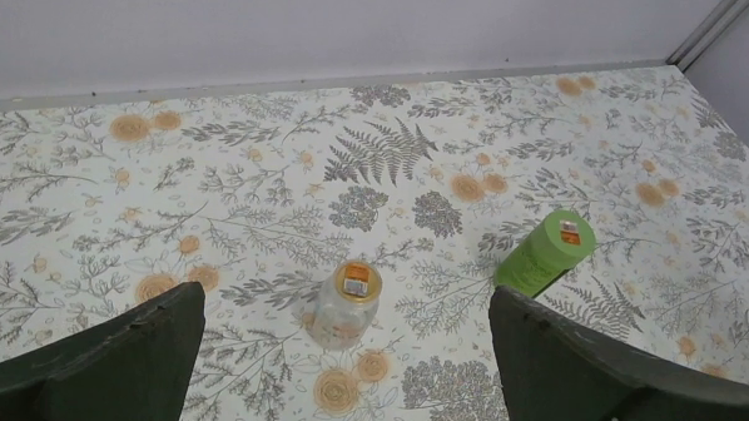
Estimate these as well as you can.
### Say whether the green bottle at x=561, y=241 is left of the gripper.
No.

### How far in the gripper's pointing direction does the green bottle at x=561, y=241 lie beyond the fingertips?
Approx. 0.191 m.

